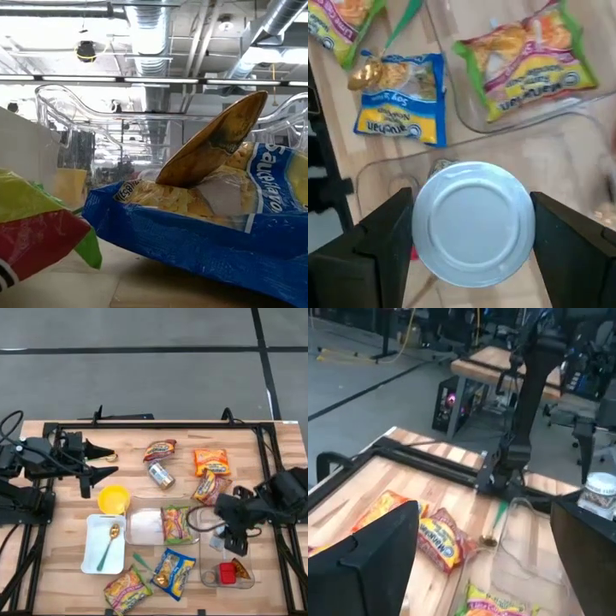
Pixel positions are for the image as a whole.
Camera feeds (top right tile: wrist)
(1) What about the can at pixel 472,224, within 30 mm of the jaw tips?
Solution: Yes
